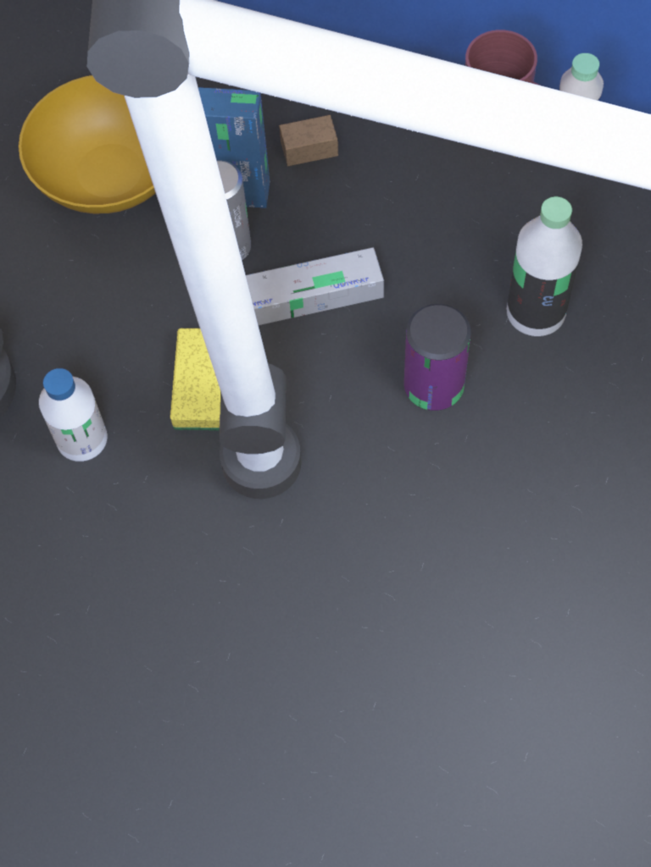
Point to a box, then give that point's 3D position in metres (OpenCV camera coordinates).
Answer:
[315,286], at (-0.011, -0.163, 1.581)

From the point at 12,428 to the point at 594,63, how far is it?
30.30 inches

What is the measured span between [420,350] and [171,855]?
21.61 inches

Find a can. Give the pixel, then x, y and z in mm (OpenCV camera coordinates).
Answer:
[436, 356], at (112, -78, 1443)

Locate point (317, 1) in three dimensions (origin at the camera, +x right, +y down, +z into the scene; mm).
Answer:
(-11, -588, 1942)

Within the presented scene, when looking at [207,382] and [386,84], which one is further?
[207,382]

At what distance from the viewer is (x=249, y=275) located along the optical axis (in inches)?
62.58

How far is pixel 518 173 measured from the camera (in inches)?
66.34

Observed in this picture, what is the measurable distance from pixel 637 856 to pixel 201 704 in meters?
0.442

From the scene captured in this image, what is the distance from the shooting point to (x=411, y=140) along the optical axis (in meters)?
1.711

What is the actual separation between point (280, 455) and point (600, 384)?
362mm

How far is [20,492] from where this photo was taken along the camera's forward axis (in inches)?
59.94

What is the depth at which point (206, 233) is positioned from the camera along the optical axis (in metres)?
1.094

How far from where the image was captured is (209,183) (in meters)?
1.052

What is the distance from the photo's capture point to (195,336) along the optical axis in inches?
61.75

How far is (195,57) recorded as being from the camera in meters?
0.910

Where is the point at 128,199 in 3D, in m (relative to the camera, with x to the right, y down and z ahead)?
(-0.222, -0.264, 1.607)

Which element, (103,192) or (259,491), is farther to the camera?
(103,192)

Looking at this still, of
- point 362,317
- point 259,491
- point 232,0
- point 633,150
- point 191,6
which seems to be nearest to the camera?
point 191,6
